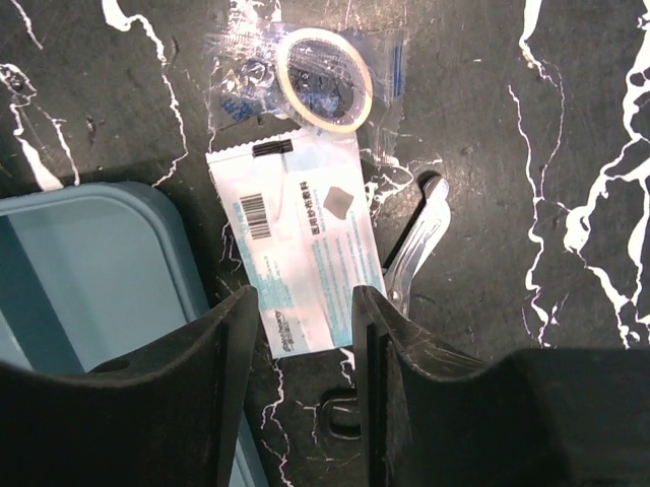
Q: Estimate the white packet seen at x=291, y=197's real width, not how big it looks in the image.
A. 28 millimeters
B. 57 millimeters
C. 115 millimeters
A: B
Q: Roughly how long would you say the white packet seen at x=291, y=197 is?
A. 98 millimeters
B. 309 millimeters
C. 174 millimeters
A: A
